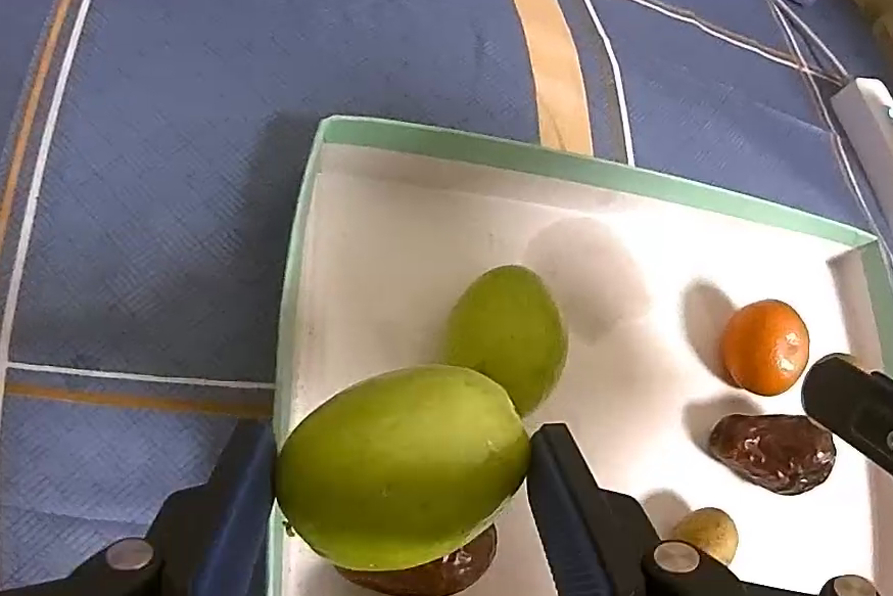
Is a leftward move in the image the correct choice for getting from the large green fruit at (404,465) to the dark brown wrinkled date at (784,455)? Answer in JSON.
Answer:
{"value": "no"}
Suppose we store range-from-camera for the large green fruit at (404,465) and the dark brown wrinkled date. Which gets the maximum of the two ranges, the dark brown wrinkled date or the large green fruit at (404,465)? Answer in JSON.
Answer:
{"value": "the dark brown wrinkled date"}
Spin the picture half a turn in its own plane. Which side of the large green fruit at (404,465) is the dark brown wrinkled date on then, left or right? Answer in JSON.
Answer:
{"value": "left"}
